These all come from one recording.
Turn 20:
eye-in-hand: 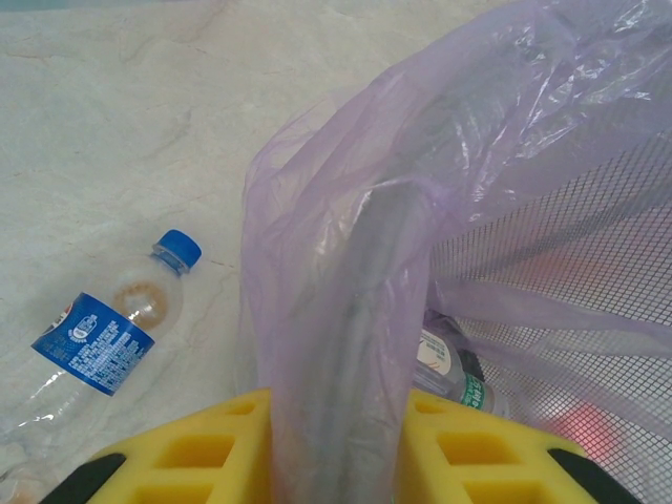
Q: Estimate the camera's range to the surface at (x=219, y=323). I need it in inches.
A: About 12.7 inches
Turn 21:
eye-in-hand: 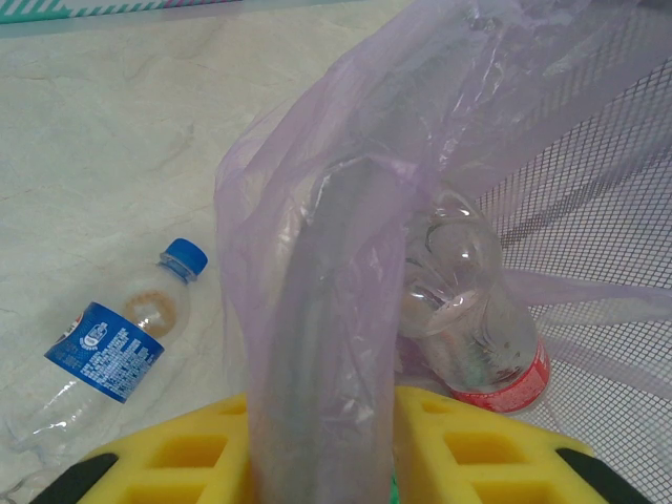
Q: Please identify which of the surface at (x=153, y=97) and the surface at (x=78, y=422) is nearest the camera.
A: The surface at (x=78, y=422)
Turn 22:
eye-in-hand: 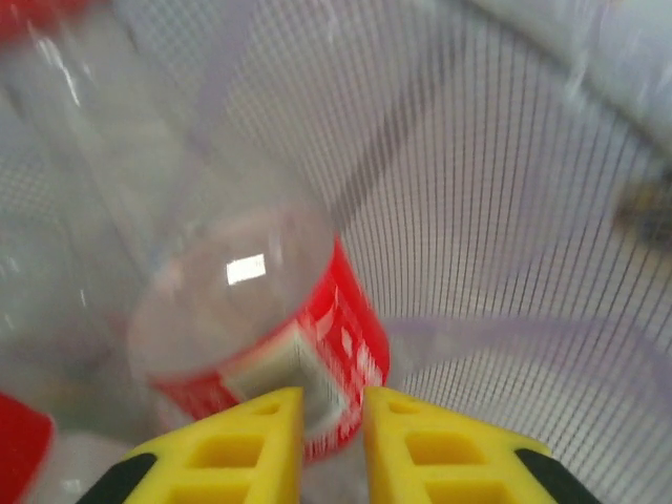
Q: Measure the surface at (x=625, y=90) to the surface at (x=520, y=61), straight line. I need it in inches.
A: About 1.1 inches
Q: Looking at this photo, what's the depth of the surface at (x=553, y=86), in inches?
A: About 4.3 inches
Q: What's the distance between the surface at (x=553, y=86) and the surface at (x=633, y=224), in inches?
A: About 1.8 inches
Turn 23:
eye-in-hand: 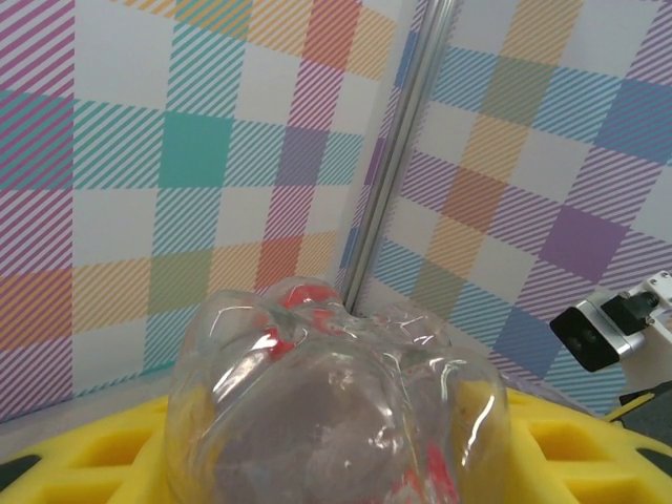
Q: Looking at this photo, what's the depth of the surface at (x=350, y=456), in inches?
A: About 2.5 inches
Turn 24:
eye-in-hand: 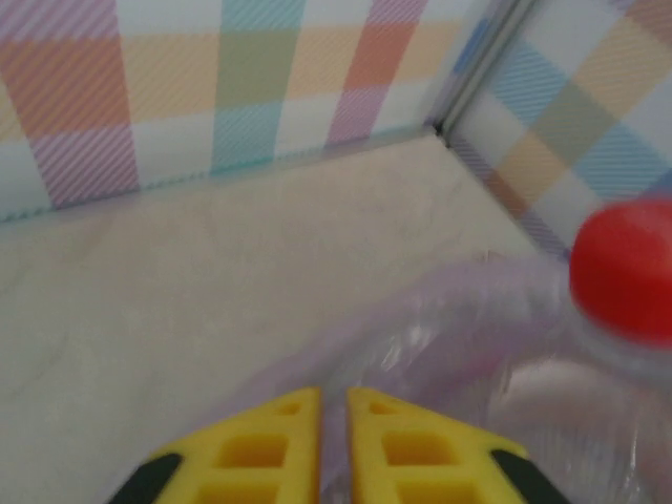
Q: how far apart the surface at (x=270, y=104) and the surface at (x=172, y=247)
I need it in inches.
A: About 7.9 inches
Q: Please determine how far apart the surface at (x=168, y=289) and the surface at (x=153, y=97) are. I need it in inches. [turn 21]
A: About 7.0 inches
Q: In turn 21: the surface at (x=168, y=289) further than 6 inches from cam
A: Yes
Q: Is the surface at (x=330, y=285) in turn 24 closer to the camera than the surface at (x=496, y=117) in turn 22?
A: No
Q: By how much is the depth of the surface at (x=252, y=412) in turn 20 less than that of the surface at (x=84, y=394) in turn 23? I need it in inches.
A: 17.1 inches
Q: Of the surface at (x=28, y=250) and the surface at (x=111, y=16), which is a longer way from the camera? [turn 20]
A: The surface at (x=111, y=16)
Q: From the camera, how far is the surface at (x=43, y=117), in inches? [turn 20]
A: About 12.6 inches
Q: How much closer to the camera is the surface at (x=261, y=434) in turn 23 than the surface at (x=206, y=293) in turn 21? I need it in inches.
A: 10.4 inches
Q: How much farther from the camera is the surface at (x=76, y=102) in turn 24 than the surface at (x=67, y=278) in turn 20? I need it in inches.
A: 2.3 inches
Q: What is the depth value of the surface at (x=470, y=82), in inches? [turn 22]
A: About 4.7 inches
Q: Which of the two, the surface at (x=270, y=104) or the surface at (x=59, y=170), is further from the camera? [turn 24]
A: The surface at (x=270, y=104)
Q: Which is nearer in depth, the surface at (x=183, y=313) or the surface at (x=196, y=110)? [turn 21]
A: The surface at (x=183, y=313)
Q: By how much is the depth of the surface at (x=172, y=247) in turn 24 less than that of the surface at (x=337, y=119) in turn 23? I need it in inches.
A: 8.1 inches
